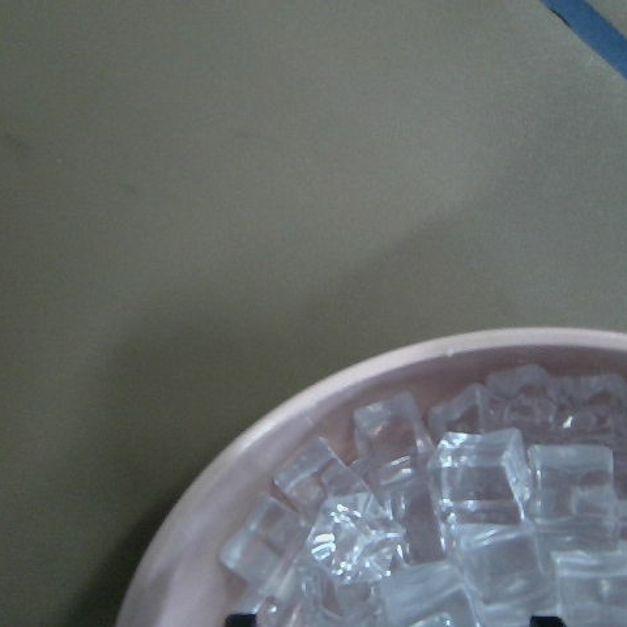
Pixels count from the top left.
Query: To centre the large pink bowl at pixel (179, 587), which direction would be counterproductive to pan, left or right?
Result: Right.
Query: Which direction, left or right, would you tug the large pink bowl at pixel (179, 587) to get it farther from the middle of the image?
Result: Left.
Query: From the viewpoint of someone looking back toward the camera, is the ice at pixel (478, 473) on their right or left?
Result: Left.
Query: Which side edge of the image is the ice at pixel (478, 473) close to, left or right?
Result: Right.
